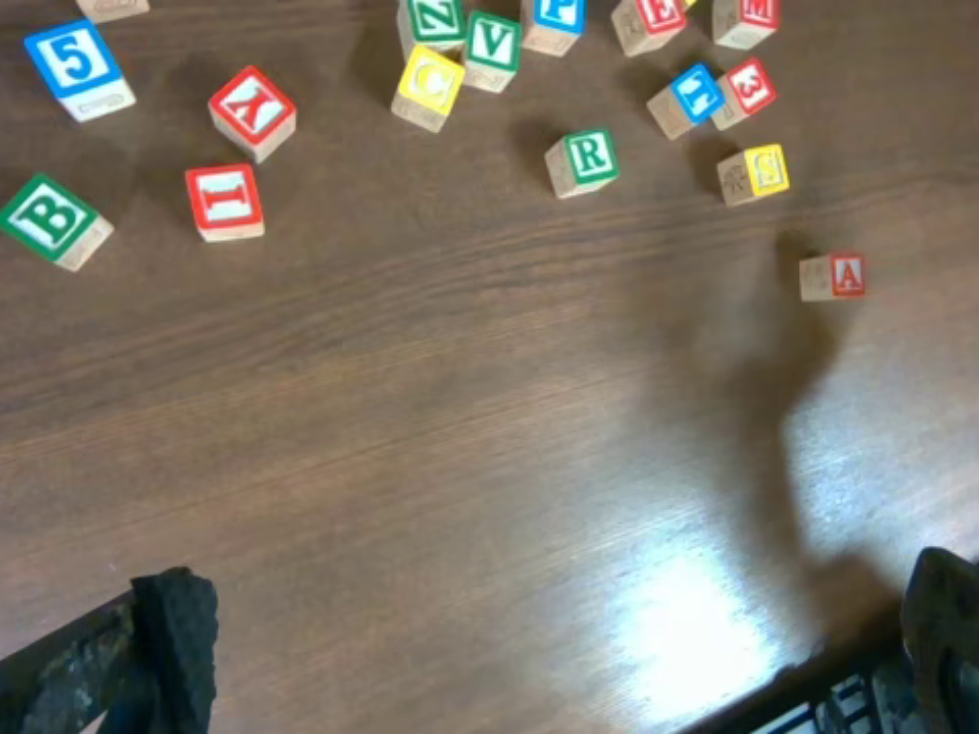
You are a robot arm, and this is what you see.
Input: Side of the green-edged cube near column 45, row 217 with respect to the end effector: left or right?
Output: That's left.
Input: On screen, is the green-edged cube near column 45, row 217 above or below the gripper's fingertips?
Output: The green-edged cube near column 45, row 217 appears above the gripper's fingertips in the camera image.
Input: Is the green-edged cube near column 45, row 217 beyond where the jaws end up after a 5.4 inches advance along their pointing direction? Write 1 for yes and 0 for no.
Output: 1
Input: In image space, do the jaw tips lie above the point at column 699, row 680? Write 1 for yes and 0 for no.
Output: 1.
